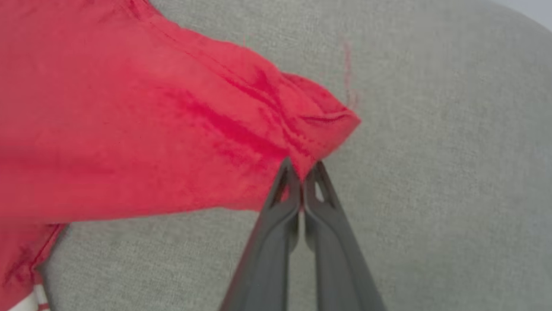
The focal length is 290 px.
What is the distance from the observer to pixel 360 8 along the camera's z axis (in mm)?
247

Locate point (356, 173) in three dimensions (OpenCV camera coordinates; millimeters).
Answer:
(58, 13, 205)

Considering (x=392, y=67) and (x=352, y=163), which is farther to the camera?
(x=392, y=67)

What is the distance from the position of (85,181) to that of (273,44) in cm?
16.2

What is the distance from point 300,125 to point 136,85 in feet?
0.37

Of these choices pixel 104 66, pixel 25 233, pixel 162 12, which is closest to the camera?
pixel 25 233

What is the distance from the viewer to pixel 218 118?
0.19 metres

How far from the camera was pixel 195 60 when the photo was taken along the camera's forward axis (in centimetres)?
20.7

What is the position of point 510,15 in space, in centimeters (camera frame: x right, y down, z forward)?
(24.5, -14.7, 27.3)

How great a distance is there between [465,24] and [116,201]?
1.071ft

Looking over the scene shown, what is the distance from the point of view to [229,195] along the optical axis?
19.2 cm

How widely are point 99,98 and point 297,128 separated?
0.13 metres

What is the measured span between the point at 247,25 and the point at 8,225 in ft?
0.68

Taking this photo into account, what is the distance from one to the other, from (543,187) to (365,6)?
0.21 metres

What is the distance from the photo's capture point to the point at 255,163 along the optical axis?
19.0 centimetres

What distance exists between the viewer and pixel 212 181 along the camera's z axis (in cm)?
19.3

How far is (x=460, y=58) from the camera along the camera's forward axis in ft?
0.79

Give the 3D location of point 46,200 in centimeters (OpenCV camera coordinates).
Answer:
(-14.2, 2.7, 18.6)

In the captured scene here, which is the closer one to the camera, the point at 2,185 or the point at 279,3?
the point at 2,185

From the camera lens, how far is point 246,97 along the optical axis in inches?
7.76

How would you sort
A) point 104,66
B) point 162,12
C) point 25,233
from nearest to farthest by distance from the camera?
1. point 25,233
2. point 104,66
3. point 162,12

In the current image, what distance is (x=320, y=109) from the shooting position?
19.7 centimetres

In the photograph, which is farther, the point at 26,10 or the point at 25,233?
the point at 26,10
